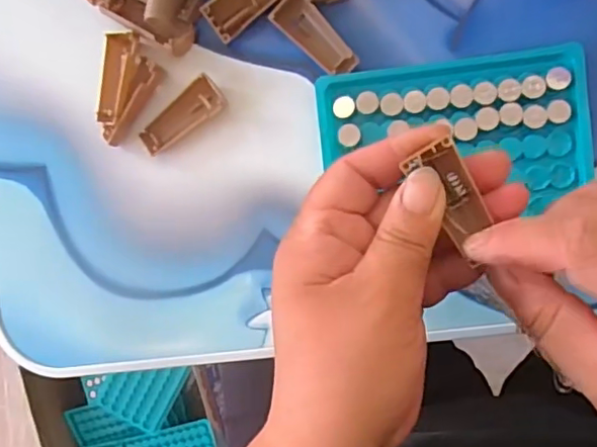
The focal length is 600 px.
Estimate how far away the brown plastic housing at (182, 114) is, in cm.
31.8
